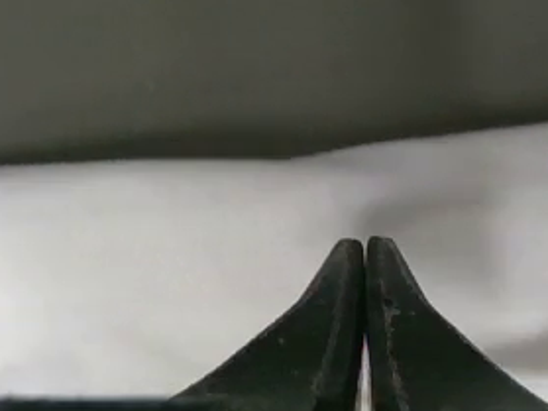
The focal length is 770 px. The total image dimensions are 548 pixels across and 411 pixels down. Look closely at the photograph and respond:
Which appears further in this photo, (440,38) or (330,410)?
(440,38)

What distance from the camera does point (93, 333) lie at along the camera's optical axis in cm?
20.4

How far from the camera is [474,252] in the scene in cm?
16.5

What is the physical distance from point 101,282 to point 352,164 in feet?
0.236

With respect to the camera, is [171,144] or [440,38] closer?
[440,38]

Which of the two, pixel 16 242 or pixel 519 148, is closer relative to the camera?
pixel 519 148

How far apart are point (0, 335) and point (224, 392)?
0.150 m

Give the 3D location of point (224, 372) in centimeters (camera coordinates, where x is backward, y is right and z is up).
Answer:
(-8.7, -0.5, -1.8)

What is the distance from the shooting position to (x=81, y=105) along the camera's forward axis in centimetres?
18.4

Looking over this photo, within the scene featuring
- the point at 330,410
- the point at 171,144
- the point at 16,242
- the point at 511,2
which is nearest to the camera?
the point at 330,410

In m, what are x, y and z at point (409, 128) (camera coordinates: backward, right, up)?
(-0.162, 0.029, 0.016)

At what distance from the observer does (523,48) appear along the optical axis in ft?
0.486

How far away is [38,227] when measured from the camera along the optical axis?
0.198 meters

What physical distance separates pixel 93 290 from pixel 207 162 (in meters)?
0.047

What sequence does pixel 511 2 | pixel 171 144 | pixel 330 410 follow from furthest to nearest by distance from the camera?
1. pixel 171 144
2. pixel 511 2
3. pixel 330 410

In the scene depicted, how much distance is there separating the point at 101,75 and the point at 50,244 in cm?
4.6

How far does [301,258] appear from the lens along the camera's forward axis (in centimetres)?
17.9

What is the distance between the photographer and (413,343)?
0.304 feet

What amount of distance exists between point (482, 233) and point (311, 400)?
9.8 centimetres

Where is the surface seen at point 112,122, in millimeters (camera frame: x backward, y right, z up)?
(-183, -36, 19)

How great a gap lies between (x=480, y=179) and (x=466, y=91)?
0.019m

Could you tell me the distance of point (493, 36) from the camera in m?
0.149

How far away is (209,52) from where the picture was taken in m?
0.170
